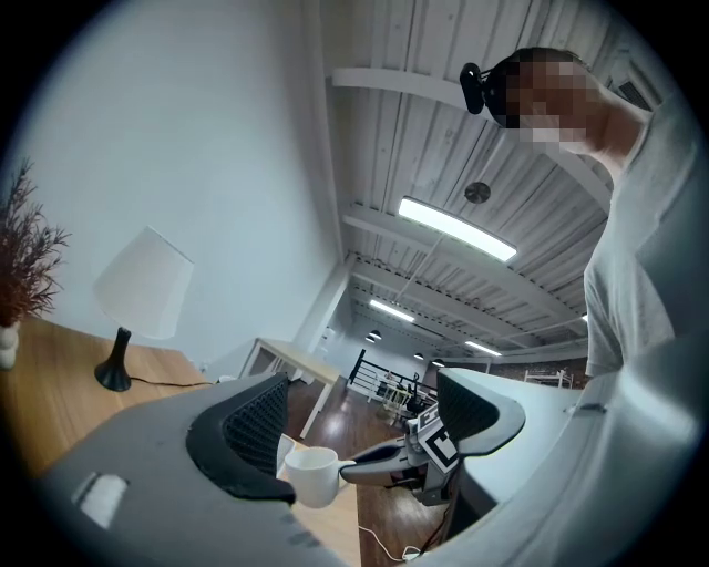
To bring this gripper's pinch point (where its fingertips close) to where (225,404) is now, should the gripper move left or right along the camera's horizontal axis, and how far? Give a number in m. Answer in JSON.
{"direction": "left", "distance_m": 0.054}

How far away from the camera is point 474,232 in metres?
1.225

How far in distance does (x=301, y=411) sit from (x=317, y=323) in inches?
55.04

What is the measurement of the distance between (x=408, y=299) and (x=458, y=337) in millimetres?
1877

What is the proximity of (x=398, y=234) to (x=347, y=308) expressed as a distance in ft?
9.131

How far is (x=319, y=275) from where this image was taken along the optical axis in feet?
8.980

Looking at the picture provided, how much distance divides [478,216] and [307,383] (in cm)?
387.3

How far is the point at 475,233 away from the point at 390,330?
137.76 inches

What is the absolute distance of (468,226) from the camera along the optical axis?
3.989ft

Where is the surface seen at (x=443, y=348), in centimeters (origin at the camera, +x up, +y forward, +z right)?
(-187.0, 439.4, 251.4)

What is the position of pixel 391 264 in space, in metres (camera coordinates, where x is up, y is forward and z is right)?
(0.401, 3.253, 0.677)

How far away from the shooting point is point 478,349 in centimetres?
399.1

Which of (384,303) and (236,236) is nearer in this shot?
(236,236)

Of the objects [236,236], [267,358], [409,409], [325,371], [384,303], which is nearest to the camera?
[236,236]

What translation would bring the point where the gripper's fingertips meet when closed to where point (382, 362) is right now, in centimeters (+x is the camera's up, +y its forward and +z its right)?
(-189.9, 379.8, 62.1)

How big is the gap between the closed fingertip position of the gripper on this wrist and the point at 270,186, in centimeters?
149.6

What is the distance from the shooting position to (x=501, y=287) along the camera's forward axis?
182.5 cm

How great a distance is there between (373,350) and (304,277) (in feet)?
9.163

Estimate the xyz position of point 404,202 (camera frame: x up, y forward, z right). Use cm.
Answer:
(70.4, 131.6, 40.5)

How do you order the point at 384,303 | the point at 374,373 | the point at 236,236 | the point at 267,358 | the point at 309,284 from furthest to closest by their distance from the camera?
the point at 384,303, the point at 374,373, the point at 309,284, the point at 267,358, the point at 236,236

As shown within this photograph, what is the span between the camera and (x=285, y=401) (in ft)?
0.248

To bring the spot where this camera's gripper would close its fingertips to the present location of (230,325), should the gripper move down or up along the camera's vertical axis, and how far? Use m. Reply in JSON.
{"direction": "down", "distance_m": 0.310}

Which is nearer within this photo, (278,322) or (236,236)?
(236,236)

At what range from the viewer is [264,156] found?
36.95 inches

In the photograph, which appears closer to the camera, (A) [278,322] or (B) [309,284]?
(A) [278,322]

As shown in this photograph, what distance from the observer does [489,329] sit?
115.44 inches

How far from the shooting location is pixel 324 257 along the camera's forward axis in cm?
263.9
